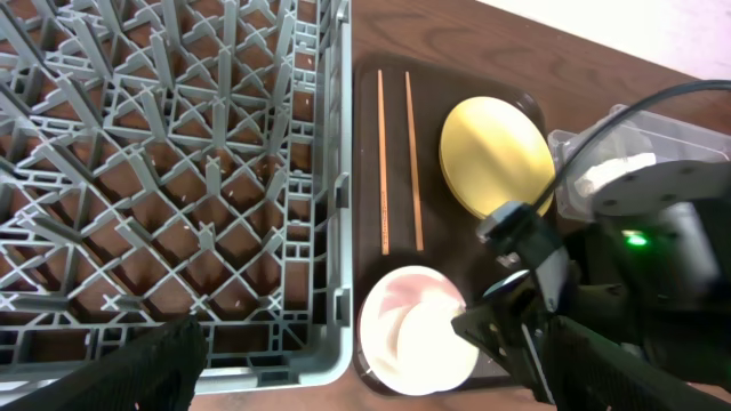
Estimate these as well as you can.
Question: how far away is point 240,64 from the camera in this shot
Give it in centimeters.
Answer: Around 39.4 cm.

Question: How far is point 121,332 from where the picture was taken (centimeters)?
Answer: Estimated at 30.1 cm.

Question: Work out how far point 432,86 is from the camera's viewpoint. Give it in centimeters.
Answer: Approximately 50.4 cm.

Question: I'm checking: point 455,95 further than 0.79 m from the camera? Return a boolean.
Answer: False

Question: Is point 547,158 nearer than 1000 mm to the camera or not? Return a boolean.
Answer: True

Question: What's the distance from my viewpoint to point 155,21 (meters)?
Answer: The depth is 0.378 m.

